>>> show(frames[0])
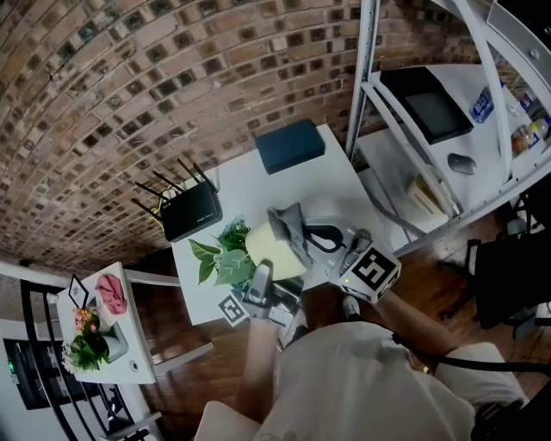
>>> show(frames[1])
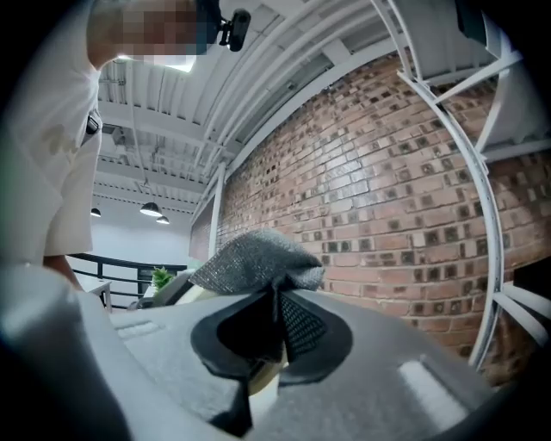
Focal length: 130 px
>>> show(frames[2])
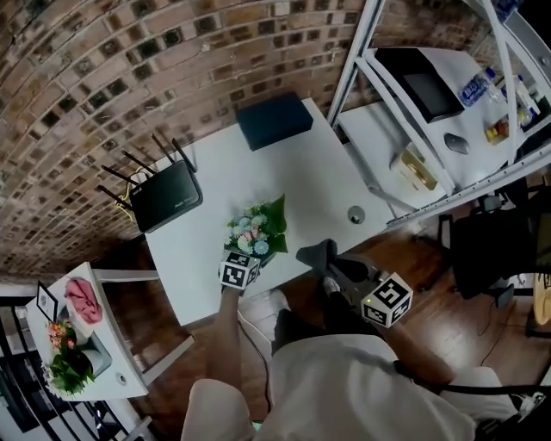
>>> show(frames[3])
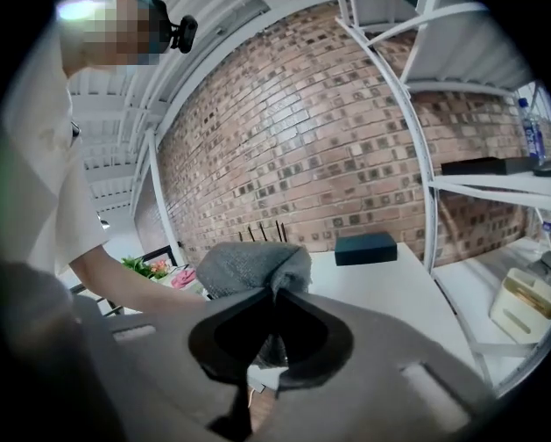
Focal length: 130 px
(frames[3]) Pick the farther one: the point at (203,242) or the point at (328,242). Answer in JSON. {"value": "point at (203,242)"}
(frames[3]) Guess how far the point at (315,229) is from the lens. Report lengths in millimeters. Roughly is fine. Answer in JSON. {"value_mm": 656}
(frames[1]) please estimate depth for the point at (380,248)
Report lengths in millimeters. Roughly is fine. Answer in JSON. {"value_mm": 402}
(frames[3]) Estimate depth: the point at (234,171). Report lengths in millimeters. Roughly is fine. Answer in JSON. {"value_mm": 810}
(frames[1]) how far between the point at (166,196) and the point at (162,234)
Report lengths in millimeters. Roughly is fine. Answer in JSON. {"value_mm": 1327}
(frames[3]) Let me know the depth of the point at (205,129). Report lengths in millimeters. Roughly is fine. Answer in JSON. {"value_mm": 855}
